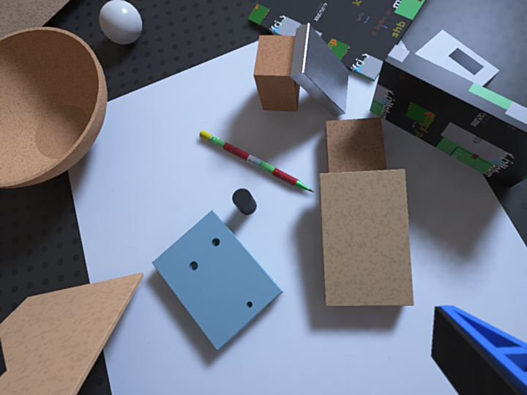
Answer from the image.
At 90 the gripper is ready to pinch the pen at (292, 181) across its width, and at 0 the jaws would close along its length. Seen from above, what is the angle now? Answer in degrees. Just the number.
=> 33
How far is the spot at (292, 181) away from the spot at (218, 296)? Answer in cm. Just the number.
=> 12.3
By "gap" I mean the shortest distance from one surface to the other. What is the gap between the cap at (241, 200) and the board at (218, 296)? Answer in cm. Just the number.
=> 1.8
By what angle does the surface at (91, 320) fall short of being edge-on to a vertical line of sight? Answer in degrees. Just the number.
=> 37
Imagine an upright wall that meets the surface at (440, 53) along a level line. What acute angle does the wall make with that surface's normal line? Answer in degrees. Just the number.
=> 0
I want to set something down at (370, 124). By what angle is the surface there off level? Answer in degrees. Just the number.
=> 0
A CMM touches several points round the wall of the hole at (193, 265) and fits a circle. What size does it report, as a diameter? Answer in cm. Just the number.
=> 0.8
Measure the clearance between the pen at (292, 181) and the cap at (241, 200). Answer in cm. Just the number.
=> 2.9
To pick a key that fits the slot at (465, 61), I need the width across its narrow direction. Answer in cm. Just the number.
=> 1.3
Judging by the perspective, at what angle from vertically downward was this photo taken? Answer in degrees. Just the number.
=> 18
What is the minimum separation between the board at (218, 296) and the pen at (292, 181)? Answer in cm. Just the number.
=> 5.9
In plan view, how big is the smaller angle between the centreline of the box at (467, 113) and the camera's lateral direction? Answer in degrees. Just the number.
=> 37
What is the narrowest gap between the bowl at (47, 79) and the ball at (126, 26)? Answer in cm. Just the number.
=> 4.2
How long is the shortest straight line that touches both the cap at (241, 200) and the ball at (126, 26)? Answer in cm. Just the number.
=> 22.4
